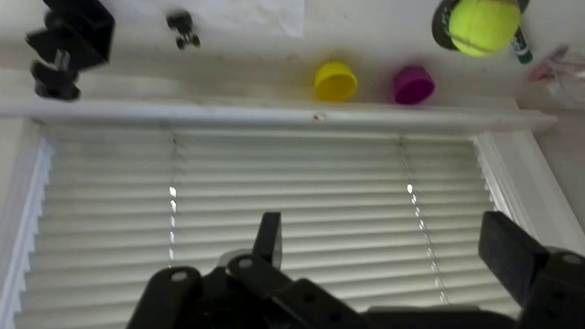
the purple cup at pixel [414, 85] aperture needed: 62 millimetres
the yellow cup at pixel [335, 81] grasp width: 60 millimetres
distance camera to the yellow cup at pixel [335, 81]: 514 millimetres
